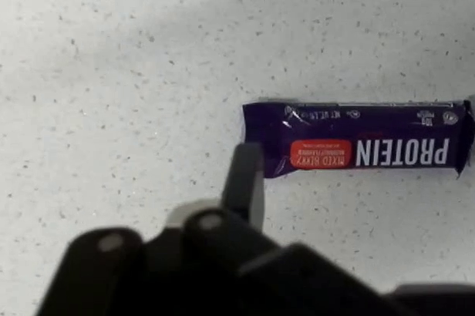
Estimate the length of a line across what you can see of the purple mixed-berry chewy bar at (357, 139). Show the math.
Actual size ≈ 13.5 cm
Edges: (245, 140), (474, 138)
Apparent size = sqrt((474 - 245)^2 + (140 - 138)^2) = 229 px
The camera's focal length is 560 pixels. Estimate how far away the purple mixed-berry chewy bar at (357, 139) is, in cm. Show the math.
Distance = focal length * actual size / apparent size = 560 * 13.5 / 229 = 33.0 cm
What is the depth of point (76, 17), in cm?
29.8
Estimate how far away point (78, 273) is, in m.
0.096
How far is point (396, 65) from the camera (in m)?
0.333
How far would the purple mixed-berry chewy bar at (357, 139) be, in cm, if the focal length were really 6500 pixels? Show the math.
Distance = focal length * actual size / apparent size = 6500 * 13.5 / 229 = 383.2 cm
